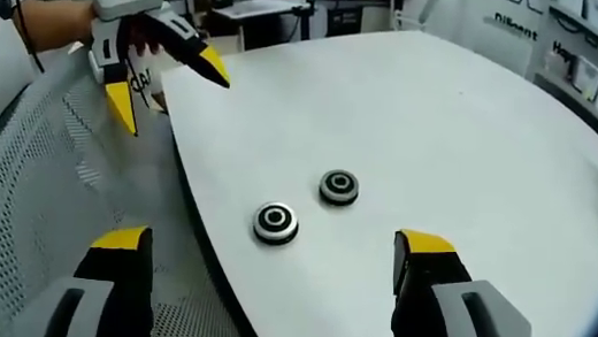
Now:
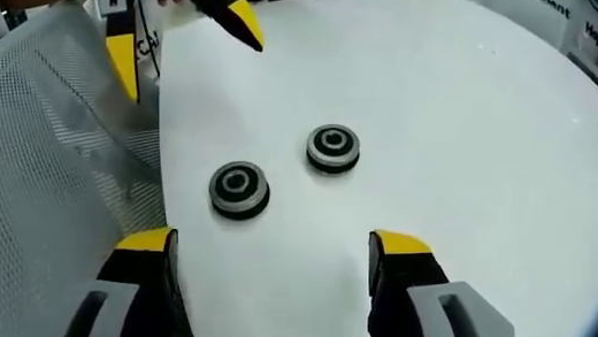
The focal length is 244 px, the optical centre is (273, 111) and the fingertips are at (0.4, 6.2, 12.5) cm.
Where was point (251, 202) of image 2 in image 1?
[287, 232]
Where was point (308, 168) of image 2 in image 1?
[322, 202]
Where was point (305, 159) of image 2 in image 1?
[319, 196]
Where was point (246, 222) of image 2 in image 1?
[282, 246]
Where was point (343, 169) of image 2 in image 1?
[348, 202]
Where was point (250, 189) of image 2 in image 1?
[286, 222]
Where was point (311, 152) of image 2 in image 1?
[324, 191]
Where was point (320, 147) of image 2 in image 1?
[331, 187]
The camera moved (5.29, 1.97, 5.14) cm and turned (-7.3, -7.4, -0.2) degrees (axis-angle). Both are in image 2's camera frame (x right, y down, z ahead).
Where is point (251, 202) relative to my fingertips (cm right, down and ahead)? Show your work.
In image 1: (287, 232)
Lens distortion: small
Without the rotation = (287, 232) rotated by (7.3, 7.4, 0.2) degrees = (317, 197)
Shift in x = 317 - 251 = 66 px
Pixels from centre = 317 - 273 = 44 px
Depth = (focal length * move right - pixels from centre * move ahead) / shift = (244 * 5.29 - 44 * 5.14) / 66 = (1290.76 - 226.16) / 66 = 1064.6 / 66 = 16.1 cm
Right of the camera ~ -1.5 cm
Down from the camera ~ 6.3 cm
Offset = (right, down, depth) - fingertips = (-1.5, 6.3, 16.1) - (0.4, 6.2, 12.5) = (-1.9, 0.1, 3.6) cm
Is that point where the fingertips would close? no
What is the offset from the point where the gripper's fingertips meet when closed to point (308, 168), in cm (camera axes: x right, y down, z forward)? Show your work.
In image 1: (322, 202)
Lens distortion: small
Without the rotation = (322, 202) rotated by (7.3, 7.4, 0.2) degrees = (353, 171)
Shift in x = 353 - 308 = 45 px
Pixels from centre = 353 - 273 = 80 px
Depth = (focal length * move right - pixels from centre * move ahead) / shift = (244 * 5.29 - 80 * 5.14) / 45 = (1290.76 - 411.2) / 45 = 879.56 / 45 = 19.5 cm
Right of the camera ~ 2.9 cm
Down from the camera ~ 4.7 cm
Offset = (right, down, depth) - fingertips = (2.9, 4.7, 19.5) - (0.4, 6.2, 12.5) = (2.5, -1.5, 7.0) cm
Is that point where the fingertips would close? no
